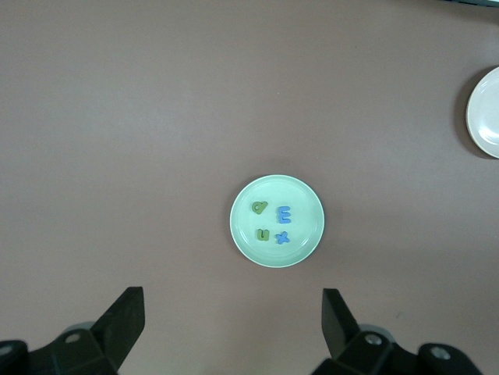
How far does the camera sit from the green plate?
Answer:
65.8 centimeters
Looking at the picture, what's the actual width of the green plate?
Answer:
19.9 centimeters
